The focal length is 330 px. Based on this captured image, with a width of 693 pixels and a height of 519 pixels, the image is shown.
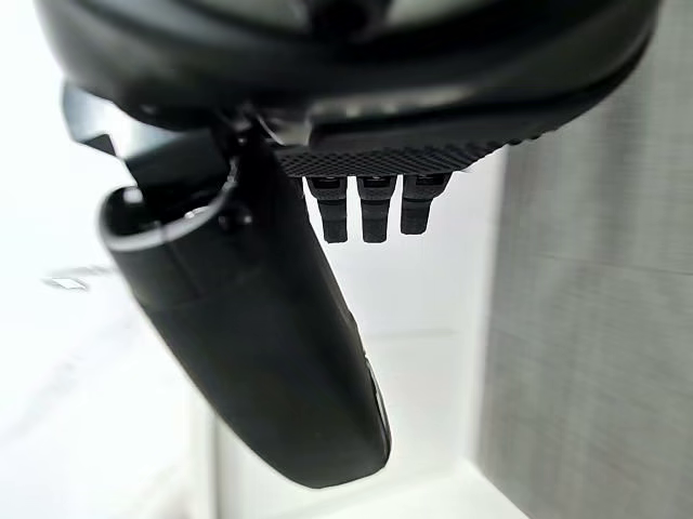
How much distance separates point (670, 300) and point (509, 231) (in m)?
0.363

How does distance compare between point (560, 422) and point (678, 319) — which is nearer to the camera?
point (678, 319)

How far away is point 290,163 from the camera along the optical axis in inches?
2.80

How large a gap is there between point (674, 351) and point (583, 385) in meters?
0.186

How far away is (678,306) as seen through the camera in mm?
551

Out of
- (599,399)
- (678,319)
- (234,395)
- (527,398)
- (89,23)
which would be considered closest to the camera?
(89,23)

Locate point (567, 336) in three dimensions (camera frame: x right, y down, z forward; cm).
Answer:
(48.0, 15.8, 72.3)

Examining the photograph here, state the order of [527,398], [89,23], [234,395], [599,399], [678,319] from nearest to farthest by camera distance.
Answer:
[89,23]
[234,395]
[678,319]
[599,399]
[527,398]

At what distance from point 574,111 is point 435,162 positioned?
0.092 ft

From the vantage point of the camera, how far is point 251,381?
0.063 meters

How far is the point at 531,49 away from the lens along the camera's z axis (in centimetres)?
4.6

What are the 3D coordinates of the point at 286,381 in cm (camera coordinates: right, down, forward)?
(-1.3, 2.3, 6.4)

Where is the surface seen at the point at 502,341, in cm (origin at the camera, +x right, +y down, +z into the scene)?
(40.7, 20.3, 87.7)

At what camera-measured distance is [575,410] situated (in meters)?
0.706

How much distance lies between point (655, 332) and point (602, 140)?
38.7 cm

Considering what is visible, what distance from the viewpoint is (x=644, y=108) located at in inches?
23.47

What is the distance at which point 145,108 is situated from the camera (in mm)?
48

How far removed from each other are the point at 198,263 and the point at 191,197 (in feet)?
0.039

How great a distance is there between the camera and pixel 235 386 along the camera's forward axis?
0.063 metres

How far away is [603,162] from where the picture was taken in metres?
0.660

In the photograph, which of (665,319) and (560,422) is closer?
(665,319)
